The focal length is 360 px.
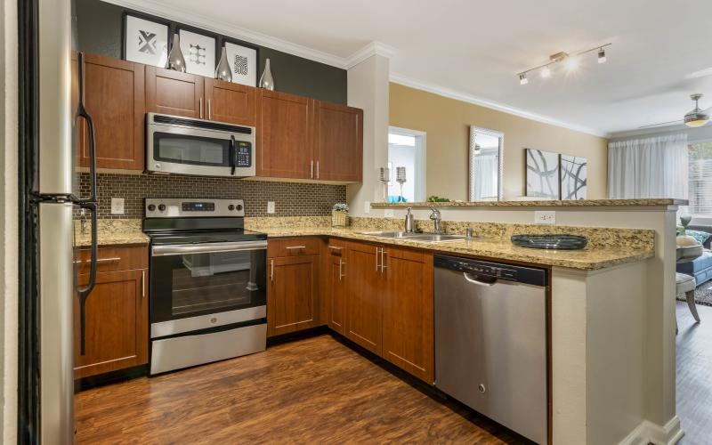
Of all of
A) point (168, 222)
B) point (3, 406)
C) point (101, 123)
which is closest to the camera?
point (3, 406)

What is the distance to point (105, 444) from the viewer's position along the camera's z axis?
167cm

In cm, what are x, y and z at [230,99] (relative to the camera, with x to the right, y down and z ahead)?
(-98, -97, 285)

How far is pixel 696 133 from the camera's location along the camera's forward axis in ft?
20.8

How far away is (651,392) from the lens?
5.67 ft

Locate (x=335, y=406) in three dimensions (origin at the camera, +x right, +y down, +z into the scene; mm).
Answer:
(-115, 1012, 2004)

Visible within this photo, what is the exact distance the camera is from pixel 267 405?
2008 millimetres

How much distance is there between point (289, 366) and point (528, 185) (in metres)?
4.74

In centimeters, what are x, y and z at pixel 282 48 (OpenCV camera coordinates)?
(-68, -162, 338)

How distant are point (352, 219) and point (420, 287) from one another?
1.71 metres

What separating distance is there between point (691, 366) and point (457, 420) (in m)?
1.89

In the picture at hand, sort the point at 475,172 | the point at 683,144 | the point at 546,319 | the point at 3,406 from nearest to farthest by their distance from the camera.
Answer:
the point at 3,406, the point at 546,319, the point at 475,172, the point at 683,144

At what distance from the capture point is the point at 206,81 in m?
2.75

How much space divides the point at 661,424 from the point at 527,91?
410 centimetres

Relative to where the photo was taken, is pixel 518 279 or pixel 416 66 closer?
pixel 518 279

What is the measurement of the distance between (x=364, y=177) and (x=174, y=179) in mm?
1676

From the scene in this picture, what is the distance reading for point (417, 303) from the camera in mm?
2135

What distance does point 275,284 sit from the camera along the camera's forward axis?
9.29 ft

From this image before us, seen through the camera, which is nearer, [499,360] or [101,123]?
[499,360]

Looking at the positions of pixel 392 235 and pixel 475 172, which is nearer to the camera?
pixel 392 235

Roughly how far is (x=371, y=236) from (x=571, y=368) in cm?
141

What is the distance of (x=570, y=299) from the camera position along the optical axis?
1.42m

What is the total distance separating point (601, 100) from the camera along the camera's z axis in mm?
5137
